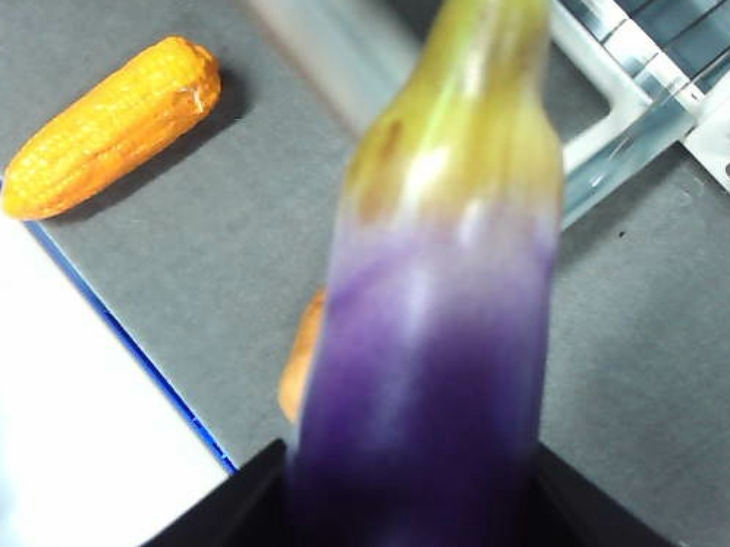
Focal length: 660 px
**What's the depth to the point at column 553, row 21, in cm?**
40.8 cm.

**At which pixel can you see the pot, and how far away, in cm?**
No pot in this image.

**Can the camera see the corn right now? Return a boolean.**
True

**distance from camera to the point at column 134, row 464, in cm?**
35.0 cm.

